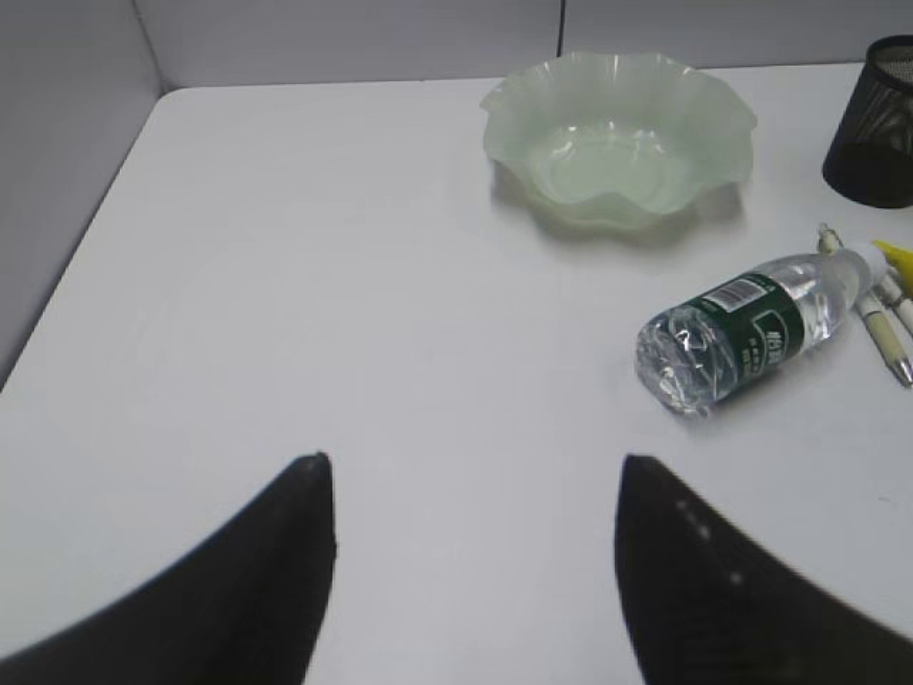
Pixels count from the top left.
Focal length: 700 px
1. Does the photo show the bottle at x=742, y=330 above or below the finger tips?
above
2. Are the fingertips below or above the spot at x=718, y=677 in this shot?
above
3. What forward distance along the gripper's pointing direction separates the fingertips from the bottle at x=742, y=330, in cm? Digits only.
26.7
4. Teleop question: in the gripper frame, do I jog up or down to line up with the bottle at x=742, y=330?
down
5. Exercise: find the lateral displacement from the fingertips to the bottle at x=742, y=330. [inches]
right 6.1
